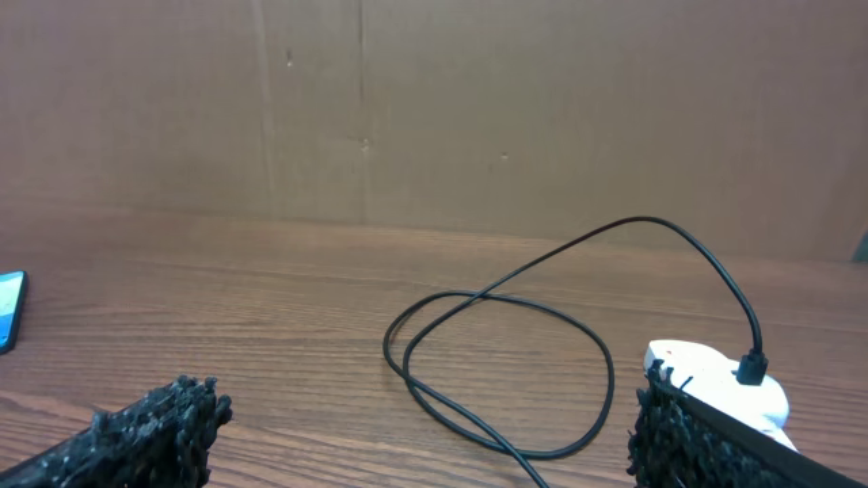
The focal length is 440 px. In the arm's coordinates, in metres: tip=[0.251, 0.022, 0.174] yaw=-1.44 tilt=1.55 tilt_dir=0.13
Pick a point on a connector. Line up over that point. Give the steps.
Connector: at (754, 363)
Going straight down, the gripper lands: below the picture
Offset right in the picture ≈ 0.210 m
Offset up in the picture ≈ 0.147 m
Picture right, in the arm's axes = (cos(yaw), sin(yaw)) = (cos(-1.44), sin(-1.44)) = (0.130, -0.991)
Picture up, in the arm's axes = (-sin(yaw), cos(yaw)) = (0.991, 0.130)
Move = offset right × picture right + offset up × picture up = 0.210 × (0.130, -0.991) + 0.147 × (0.991, 0.130) = (0.173, -0.189) m
New position = tip + move = (0.251, 0.022) + (0.173, -0.189) = (0.424, -0.167) m
Length of the move = √(0.173² + (-0.189)²) = 0.256 m
Already lined up (within 0.02 m)? 0.256 ≥ 0.02, so no
